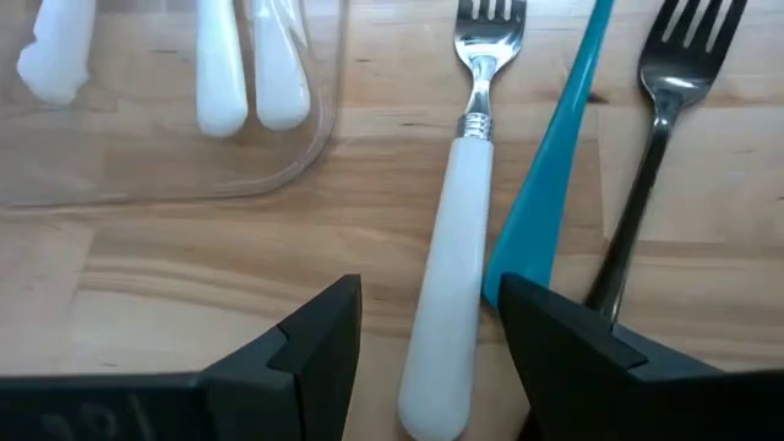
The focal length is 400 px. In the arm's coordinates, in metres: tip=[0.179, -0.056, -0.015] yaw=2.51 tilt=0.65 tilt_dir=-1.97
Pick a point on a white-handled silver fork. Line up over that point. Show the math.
White-handled silver fork: pixel (459, 210)
Going straight down, the gripper lands at: (438, 287)
Gap right in the image ~ 0.007 m
Gap up in the image ~ 0.023 m
Image right, in the arm's axes = (cos(yaw), sin(yaw)) = (cos(2.51), sin(2.51)) = (-0.807, 0.590)
Image up, in the arm's axes = (-sin(yaw), cos(yaw)) = (-0.590, -0.807)
Move = gap right * image right + gap up * image up = 0.007 * (-0.807, 0.590) + 0.023 * (-0.590, -0.807) = (-0.019, -0.014) m
Goal = tip + move = (0.179, -0.056) + (-0.019, -0.014) = (0.160, -0.070) m
Distance to move = sqrt((-0.019)**2 + (-0.014)**2) = 0.024 m
Already lined up (within 0.02 m)? 0.024 >= 0.02, so no
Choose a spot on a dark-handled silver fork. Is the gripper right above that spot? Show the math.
Dark-handled silver fork: pixel (648, 159)
Going straight down, the gripper lands at: (438, 287)
Gap right in the image ~ 0.063 m
Gap up in the image ~ 0.037 m
Image right, in the arm's axes = (cos(yaw), sin(yaw)) = (cos(2.51), sin(2.51)) = (-0.807, 0.590)
Image up, in the arm's axes = (-sin(yaw), cos(yaw)) = (-0.590, -0.807)
Move = gap right * image right + gap up * image up = 0.063 * (-0.807, 0.590) + 0.037 * (-0.590, -0.807) = (-0.073, 0.007) m
Goal = tip + move = (0.179, -0.056) + (-0.073, 0.007) = (0.106, -0.049) m
Distance to move = sqrt((-0.073)**2 + 0.007**2) = 0.073 m
Lined up (within 0.02 m)? 0.073 >= 0.02, so no
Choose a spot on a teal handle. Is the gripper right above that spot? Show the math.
Teal handle: pixel (557, 172)
Going straight down, the gripper lands at: (438, 287)
Gap right in the image ~ 0.036 m
Gap up in the image ~ 0.034 m
Image right, in the arm's axes = (cos(yaw), sin(yaw)) = (cos(2.51), sin(2.51)) = (-0.807, 0.590)
Image up, in the arm's axes = (-sin(yaw), cos(yaw)) = (-0.590, -0.807)
Move = gap right * image right + gap up * image up = 0.036 * (-0.807, 0.590) + 0.034 * (-0.590, -0.807) = (-0.049, -0.006) m
Goal = tip + move = (0.179, -0.056) + (-0.049, -0.006) = (0.130, -0.062) m
Distance to move = sqrt((-0.049)**2 + (-0.006)**2) = 0.049 m
Lined up (within 0.02 m)? 0.049 >= 0.02, so no
